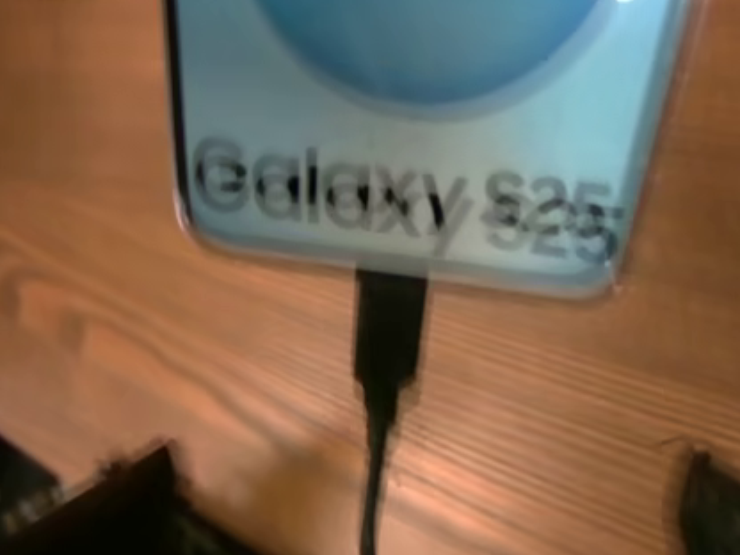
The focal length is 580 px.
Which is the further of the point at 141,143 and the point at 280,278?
the point at 141,143

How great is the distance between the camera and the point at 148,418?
1.778 ft

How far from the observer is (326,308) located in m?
0.41

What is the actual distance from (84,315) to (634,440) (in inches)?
20.19

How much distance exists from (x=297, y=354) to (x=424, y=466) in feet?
0.40

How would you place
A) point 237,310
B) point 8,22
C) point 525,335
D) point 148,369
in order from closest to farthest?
1. point 525,335
2. point 237,310
3. point 148,369
4. point 8,22

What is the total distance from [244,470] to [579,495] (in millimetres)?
269

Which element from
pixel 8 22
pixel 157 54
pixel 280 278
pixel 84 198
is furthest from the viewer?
pixel 8 22

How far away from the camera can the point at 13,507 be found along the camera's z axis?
6.617 ft

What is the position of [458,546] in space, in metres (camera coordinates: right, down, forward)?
(0.056, 0.169, 0.361)

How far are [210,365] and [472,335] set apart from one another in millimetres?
239

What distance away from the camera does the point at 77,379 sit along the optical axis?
60.8cm

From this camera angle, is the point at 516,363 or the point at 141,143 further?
the point at 141,143

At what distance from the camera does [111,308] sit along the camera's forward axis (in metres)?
0.56

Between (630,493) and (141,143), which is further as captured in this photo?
(141,143)

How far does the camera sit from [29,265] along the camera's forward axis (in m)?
0.65

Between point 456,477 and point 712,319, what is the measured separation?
179 millimetres

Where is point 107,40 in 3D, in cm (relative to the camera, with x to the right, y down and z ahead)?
(-23.5, -21.5, 54.0)

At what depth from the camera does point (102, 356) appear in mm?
579

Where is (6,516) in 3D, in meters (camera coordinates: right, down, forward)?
(-1.198, 0.793, 2.048)

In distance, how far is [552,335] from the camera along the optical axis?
315 millimetres

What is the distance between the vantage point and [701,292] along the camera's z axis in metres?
0.27

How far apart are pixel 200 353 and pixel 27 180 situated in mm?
308
